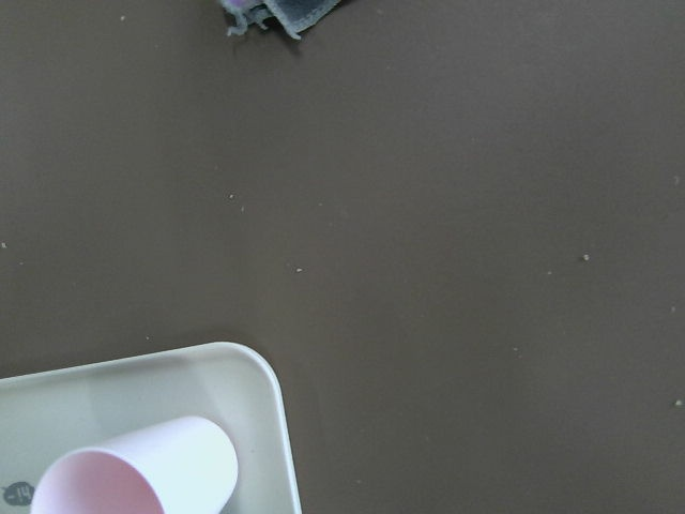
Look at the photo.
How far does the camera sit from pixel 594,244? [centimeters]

I'd say 24.6 centimetres.

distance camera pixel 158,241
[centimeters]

30.6 centimetres from the camera.

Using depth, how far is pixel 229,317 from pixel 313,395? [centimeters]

My estimate is 6.7 centimetres.

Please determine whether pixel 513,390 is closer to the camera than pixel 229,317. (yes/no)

yes

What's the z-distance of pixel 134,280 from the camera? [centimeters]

About 31.0 centimetres.

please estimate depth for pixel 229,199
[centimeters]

I'd estimate 29.4 centimetres.

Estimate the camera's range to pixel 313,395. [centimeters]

I'd estimate 28.1 centimetres.

